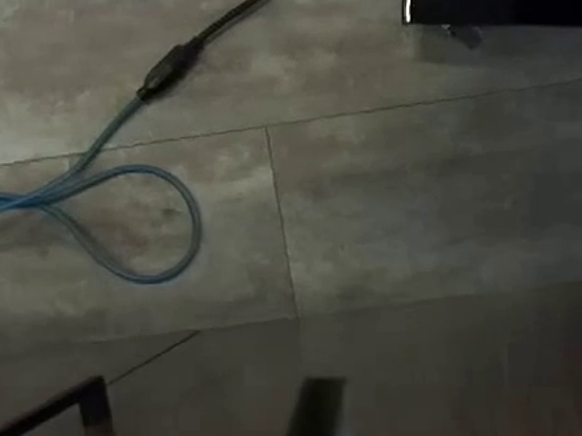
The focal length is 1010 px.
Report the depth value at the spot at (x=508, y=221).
About 132.5 cm.
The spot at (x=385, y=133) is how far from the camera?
About 135.7 cm.
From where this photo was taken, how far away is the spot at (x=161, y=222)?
About 143.1 cm.
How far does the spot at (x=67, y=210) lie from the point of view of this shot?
About 145.9 cm.
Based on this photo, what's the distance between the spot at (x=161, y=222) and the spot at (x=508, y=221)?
About 47.7 cm.
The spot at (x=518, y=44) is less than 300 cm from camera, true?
Yes.
